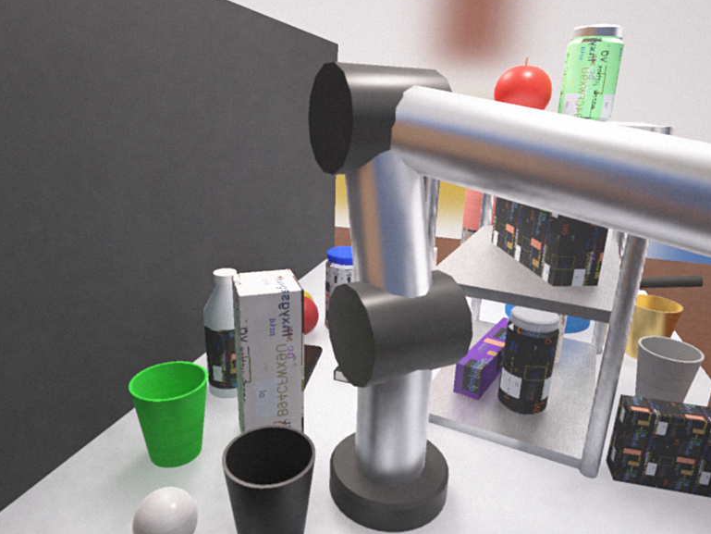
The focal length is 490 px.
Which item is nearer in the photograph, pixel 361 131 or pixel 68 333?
pixel 361 131

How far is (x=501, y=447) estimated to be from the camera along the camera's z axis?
0.608 m

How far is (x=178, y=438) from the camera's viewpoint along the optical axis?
541mm

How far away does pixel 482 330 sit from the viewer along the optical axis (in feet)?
2.943

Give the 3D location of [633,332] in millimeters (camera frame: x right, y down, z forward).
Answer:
(474, 112, 831)

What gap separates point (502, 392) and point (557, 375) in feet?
0.474

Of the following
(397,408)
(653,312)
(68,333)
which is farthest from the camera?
(653,312)

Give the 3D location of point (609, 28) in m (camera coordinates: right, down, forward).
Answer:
(0.316, -0.297, 0.606)

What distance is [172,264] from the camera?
2.302ft

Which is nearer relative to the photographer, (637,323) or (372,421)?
(372,421)

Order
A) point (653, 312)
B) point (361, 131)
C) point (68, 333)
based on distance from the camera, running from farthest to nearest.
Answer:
1. point (653, 312)
2. point (68, 333)
3. point (361, 131)

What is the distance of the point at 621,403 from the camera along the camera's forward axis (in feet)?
1.820

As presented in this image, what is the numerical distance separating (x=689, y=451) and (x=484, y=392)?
0.802ft

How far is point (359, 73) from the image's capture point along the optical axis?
408 mm

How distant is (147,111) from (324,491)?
1.661 ft

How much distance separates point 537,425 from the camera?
63.0 cm

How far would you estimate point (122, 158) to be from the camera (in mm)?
586

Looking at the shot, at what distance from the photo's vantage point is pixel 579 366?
780 mm

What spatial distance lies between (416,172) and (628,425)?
1.204 feet

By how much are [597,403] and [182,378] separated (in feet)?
1.578

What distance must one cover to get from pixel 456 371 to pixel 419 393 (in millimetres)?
235

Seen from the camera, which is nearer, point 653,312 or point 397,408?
point 397,408

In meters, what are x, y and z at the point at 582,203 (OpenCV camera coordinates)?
(0.168, -0.047, 0.361)
